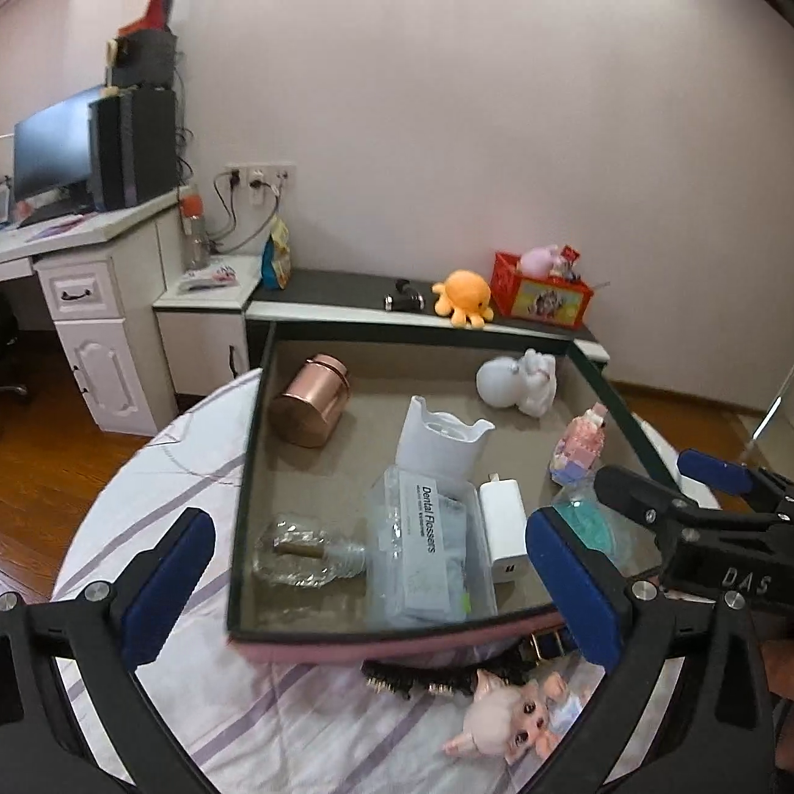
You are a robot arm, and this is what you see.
### For the copper canister and the dark studded strip to be equally far from the camera by moving only the dark studded strip, should the dark studded strip go toward the camera or away from the camera?
away from the camera

### In OpenGL-style texture coordinates with v = 0 at the bottom of the image, which has the smaller v, the copper canister or the dark studded strip?
the dark studded strip

### If a radar at the camera scanned the scene, which of the copper canister or the dark studded strip would give the longer echo delay?
the copper canister

